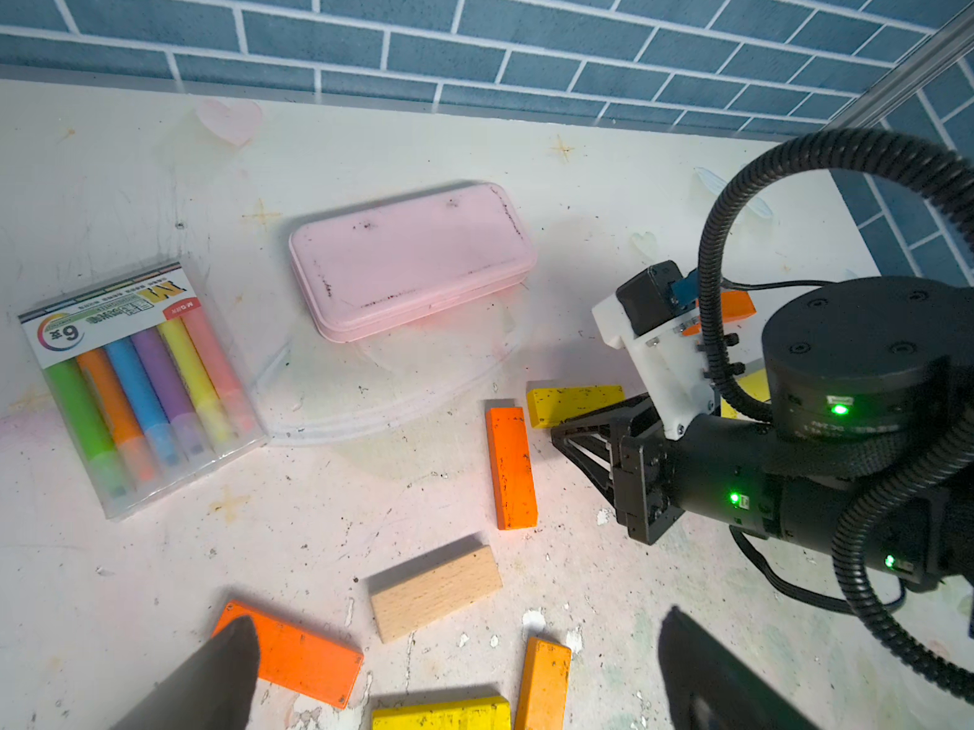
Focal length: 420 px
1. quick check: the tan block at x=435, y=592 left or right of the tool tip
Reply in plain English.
Horizontally, the tan block at x=435, y=592 is offset from the gripper to the left.
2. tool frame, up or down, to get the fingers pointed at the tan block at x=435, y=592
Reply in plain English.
In the tool frame, the vertical direction toward the tan block at x=435, y=592 is down.
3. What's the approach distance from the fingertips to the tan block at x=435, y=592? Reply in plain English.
The axial distance from the jaws to the tan block at x=435, y=592 is 129 mm.
